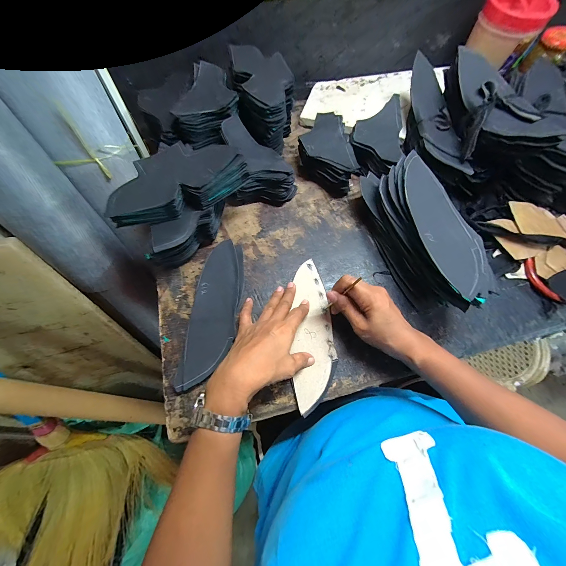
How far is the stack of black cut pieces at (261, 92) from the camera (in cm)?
45.6
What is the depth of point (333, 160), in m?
0.424
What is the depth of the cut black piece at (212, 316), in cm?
35.7
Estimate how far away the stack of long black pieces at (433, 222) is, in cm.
36.6
